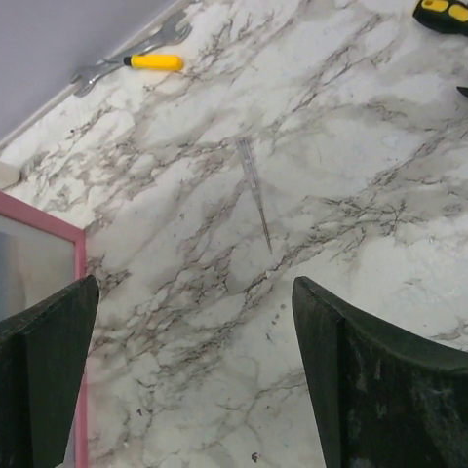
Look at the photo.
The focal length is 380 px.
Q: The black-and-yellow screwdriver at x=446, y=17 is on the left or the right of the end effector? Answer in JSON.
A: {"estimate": "right"}
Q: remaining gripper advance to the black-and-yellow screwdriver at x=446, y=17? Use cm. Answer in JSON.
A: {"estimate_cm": 28.5}
